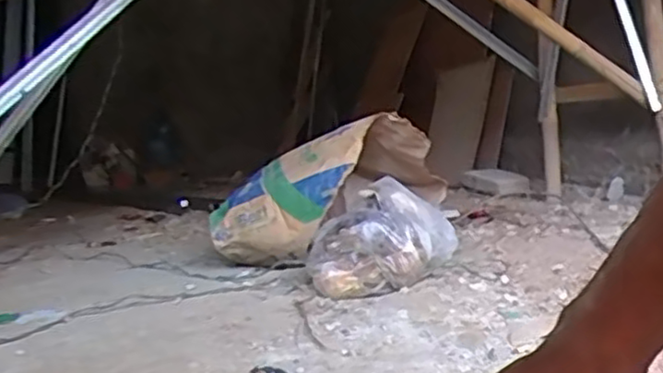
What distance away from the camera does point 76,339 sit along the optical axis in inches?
48.52

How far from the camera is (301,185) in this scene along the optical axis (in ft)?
5.31

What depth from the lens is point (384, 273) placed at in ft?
4.49

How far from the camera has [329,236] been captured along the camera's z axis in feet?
4.73

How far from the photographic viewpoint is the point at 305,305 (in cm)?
131.1

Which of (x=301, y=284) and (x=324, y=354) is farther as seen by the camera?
(x=301, y=284)

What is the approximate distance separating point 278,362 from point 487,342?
32.1cm

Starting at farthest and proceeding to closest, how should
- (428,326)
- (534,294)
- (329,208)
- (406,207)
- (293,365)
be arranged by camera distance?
1. (329,208)
2. (406,207)
3. (534,294)
4. (428,326)
5. (293,365)

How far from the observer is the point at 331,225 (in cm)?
145.7

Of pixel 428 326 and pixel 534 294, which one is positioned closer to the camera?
pixel 428 326

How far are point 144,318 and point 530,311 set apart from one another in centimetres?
74.2

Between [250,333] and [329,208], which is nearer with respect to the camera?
[250,333]

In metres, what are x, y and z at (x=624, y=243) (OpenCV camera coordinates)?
(0.160, 0.031, 0.373)

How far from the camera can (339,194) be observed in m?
1.62

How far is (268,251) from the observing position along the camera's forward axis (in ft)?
5.67

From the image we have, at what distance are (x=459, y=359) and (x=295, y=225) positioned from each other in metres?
0.72

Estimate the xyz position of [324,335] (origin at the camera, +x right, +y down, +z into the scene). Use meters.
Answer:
(-0.012, 0.246, 1.128)

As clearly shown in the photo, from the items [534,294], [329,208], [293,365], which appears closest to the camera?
[293,365]

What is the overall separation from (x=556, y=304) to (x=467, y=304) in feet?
0.52

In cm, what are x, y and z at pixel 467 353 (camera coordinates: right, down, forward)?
(20.0, 24.6, 101.0)

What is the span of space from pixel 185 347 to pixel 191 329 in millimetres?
120

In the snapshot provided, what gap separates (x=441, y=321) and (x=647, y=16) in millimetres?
1716

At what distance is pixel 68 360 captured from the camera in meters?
1.12
